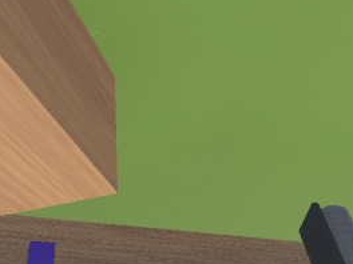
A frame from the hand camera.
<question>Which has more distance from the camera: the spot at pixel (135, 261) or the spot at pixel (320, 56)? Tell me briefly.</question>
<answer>The spot at pixel (135, 261).</answer>
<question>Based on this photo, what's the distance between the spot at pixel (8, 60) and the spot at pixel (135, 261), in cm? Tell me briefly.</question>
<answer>It's about 256.9 centimetres.</answer>
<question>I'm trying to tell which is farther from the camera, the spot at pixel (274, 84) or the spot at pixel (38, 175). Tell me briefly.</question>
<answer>Looks like the spot at pixel (274, 84).</answer>
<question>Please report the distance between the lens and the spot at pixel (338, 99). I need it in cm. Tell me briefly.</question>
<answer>Roughly 20.2 centimetres from the viewpoint.</answer>
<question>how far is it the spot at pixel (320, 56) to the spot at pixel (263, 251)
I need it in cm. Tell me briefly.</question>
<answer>About 247.4 centimetres.</answer>
